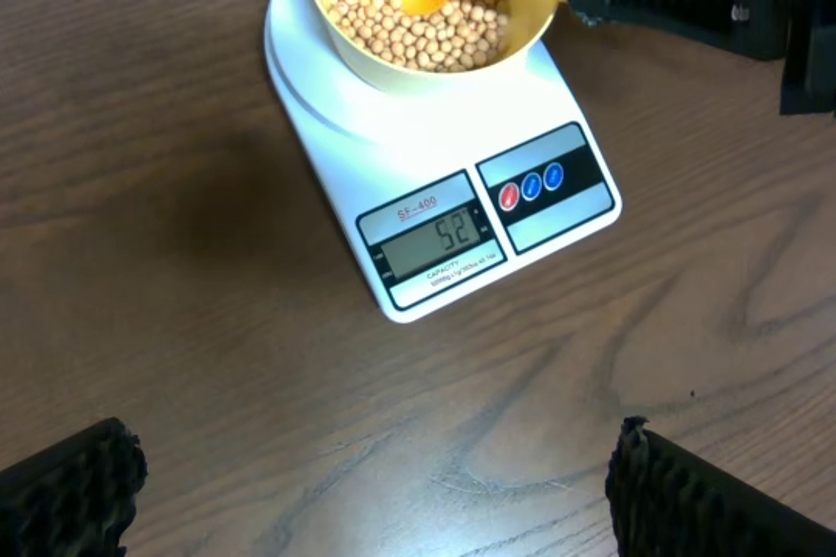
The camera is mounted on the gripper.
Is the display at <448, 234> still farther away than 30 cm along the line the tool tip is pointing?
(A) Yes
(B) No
B
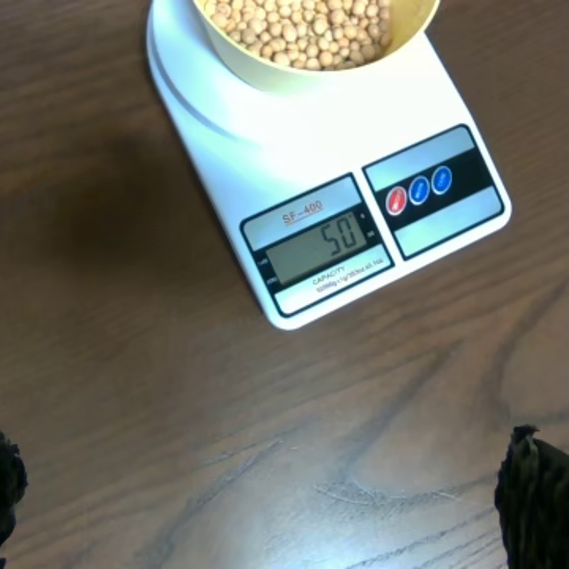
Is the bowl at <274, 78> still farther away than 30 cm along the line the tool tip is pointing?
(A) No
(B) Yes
A
